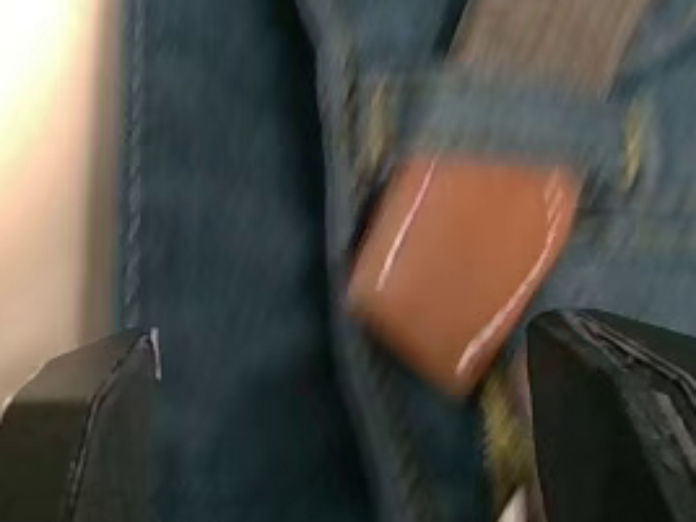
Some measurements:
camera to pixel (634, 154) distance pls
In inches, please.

About 6.0 inches

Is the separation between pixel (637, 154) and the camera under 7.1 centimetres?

No

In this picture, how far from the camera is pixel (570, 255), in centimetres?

About 14.6 centimetres

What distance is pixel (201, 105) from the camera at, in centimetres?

About 13.8 centimetres

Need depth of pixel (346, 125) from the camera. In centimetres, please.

About 12.7 centimetres

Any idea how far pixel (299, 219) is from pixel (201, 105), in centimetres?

About 2.1 centimetres

